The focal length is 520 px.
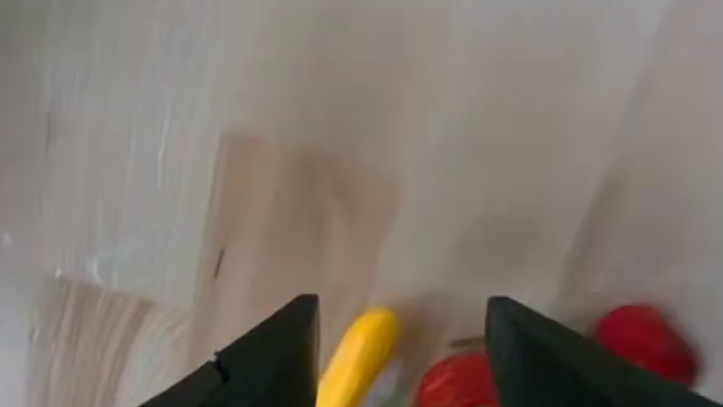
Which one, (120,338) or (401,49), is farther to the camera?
(120,338)

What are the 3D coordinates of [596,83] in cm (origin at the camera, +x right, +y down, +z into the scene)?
(5.2, -2.6, 11.6)

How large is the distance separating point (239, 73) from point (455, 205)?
5.9cm

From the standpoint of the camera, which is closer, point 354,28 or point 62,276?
point 354,28

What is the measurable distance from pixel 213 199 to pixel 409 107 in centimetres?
5.2

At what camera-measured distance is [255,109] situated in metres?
0.12

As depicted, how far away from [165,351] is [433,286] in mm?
75

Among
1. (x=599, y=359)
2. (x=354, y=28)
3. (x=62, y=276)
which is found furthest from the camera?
(x=62, y=276)

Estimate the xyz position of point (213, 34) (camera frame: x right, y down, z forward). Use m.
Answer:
(-0.033, -0.038, 0.119)

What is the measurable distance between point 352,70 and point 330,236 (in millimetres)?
40

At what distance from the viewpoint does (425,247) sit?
0.13 metres

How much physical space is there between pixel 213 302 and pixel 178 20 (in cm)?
6.9

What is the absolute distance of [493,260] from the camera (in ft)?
0.42

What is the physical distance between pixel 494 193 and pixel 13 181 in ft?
0.39

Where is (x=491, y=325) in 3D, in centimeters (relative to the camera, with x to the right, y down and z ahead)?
(2.6, 2.4, 10.3)

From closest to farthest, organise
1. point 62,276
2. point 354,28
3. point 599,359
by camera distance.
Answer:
point 599,359
point 354,28
point 62,276

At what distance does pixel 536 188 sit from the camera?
0.402ft

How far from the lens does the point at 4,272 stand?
0.14m

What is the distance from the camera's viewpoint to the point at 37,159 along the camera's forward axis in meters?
0.13

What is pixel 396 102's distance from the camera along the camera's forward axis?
12.0 centimetres

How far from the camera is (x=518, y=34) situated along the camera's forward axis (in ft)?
0.38

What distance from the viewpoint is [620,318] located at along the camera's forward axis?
125mm
